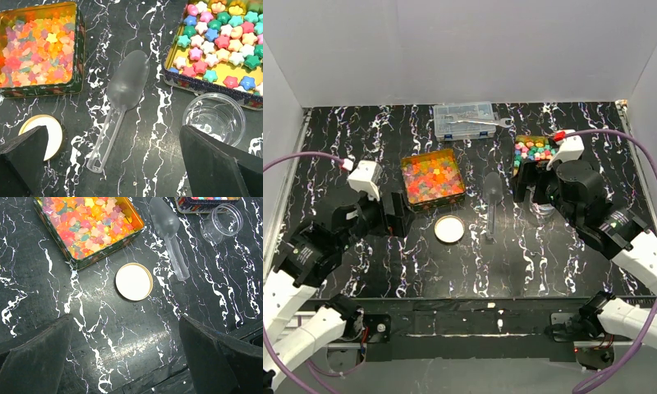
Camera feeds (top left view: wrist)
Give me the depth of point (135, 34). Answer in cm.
46.5 cm
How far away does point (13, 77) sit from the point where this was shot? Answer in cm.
44.9 cm
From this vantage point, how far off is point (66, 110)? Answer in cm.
43.4 cm
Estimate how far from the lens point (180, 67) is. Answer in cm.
41.7 cm
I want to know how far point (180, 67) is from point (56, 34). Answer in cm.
25.3 cm
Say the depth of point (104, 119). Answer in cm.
42.0 cm
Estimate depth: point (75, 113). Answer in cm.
43.0 cm
